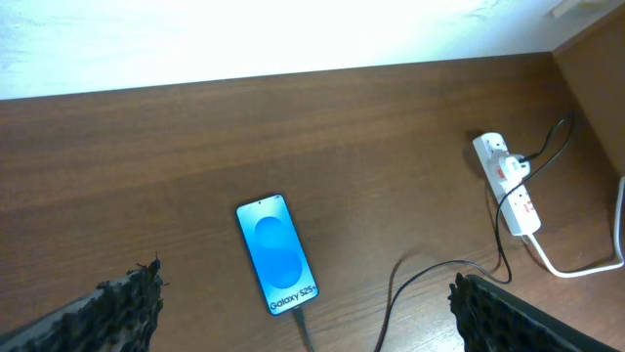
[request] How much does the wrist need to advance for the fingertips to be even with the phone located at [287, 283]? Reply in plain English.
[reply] Roughly 10.3 inches ahead of the tips.
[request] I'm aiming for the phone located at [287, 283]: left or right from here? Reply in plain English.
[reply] Easy: left.
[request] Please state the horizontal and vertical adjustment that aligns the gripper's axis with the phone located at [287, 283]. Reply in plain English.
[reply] Move 1.4 inches to the left and 10.1 inches down.
